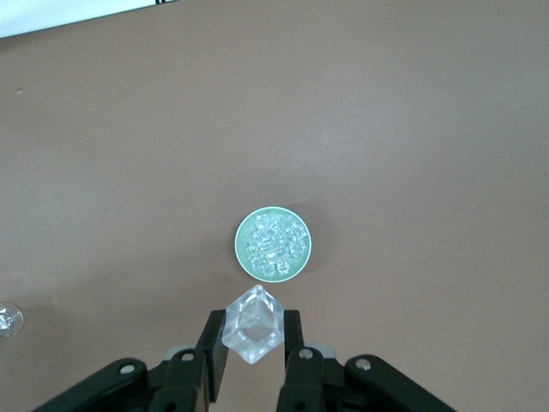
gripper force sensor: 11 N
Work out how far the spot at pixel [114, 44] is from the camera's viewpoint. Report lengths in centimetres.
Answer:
62.0 centimetres
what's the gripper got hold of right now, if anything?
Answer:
it's holding a clear, ice-like cube between its black fingers.
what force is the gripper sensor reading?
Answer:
11 N
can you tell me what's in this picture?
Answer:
a black gripper holds a clear cube near a small mint green bowl of clear ice-like pieces on a plain beige-grey surface, with another clear object partly visible at the left edge.
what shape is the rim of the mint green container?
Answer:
round, like a circle
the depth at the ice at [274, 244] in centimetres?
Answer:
60.2 centimetres
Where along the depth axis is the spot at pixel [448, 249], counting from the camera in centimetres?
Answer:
62.6 centimetres
